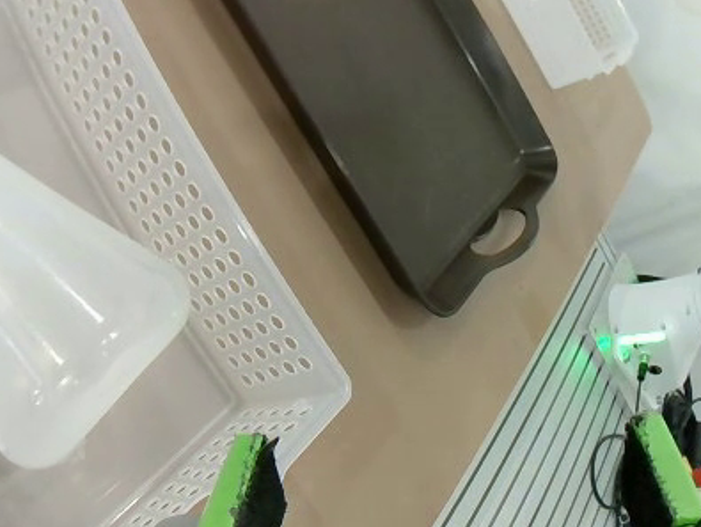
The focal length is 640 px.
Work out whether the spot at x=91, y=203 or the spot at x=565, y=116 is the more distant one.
spot at x=565, y=116

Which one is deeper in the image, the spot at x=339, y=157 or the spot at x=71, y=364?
spot at x=339, y=157

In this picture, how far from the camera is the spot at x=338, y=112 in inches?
17.7

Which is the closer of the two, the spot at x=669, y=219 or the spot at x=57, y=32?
spot at x=57, y=32

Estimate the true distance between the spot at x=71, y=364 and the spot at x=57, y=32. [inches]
6.9

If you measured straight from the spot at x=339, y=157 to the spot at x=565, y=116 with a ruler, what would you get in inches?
15.8

